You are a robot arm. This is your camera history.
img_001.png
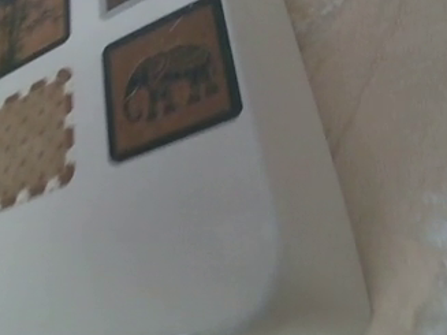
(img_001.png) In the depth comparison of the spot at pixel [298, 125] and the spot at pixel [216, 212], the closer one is the spot at pixel [216, 212].
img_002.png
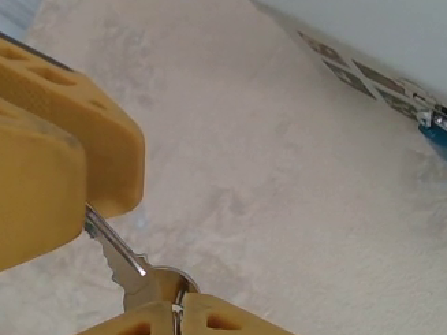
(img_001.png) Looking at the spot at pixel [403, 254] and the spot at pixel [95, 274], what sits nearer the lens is the spot at pixel [95, 274].
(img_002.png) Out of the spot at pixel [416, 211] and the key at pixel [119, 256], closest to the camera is the key at pixel [119, 256].
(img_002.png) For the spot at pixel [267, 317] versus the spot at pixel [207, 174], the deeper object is the spot at pixel [207, 174].
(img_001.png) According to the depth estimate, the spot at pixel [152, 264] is 12.4 cm from the camera.
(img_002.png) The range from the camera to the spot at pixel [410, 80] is 20.9 cm.
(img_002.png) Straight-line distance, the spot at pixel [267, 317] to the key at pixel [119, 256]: 21.6 cm.
